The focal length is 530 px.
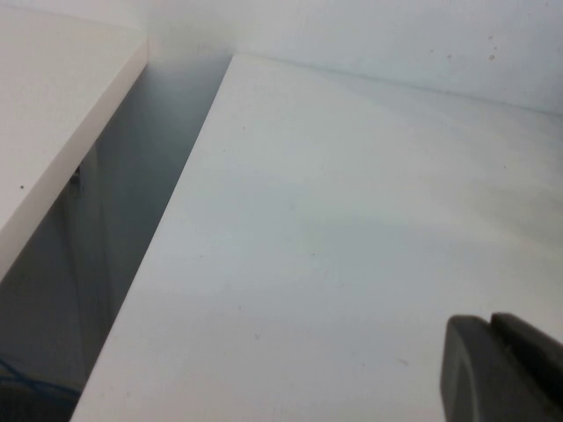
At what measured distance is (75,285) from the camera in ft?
2.35

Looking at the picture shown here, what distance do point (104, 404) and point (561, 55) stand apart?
54.4cm

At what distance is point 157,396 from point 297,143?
258 millimetres

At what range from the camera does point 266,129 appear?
1.504ft

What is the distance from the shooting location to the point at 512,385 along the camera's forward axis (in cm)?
8.1

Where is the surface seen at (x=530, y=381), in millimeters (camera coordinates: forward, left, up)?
(83, -39, -26)

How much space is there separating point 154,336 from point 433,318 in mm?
164

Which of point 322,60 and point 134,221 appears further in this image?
point 134,221

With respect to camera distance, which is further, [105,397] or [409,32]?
[409,32]

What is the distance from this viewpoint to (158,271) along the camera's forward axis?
0.31 m

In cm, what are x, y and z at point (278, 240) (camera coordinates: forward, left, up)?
(35.0, 0.0, -1.5)

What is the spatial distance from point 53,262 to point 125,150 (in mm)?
176

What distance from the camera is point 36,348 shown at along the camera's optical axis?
826 mm

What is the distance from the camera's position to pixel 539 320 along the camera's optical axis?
335mm

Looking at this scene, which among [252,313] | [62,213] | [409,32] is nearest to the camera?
[252,313]

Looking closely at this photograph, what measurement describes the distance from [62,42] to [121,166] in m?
0.19

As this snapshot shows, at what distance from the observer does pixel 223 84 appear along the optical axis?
509 mm

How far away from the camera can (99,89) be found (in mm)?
461

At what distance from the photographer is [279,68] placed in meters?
0.56

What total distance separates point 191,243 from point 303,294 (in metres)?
0.08

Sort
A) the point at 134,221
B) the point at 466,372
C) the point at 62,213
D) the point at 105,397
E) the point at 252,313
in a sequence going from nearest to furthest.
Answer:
the point at 466,372 < the point at 105,397 < the point at 252,313 < the point at 62,213 < the point at 134,221

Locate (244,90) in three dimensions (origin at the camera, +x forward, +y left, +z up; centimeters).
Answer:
(50.6, 3.2, 12.1)

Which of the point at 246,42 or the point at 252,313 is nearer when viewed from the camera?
the point at 252,313
